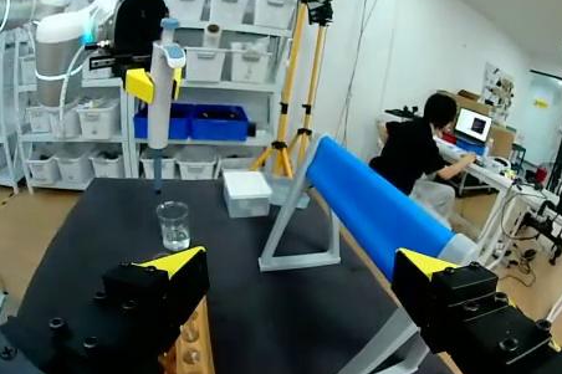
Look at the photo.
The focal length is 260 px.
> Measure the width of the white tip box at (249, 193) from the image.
11.6 cm.
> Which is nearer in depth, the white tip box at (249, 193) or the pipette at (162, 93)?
The pipette.
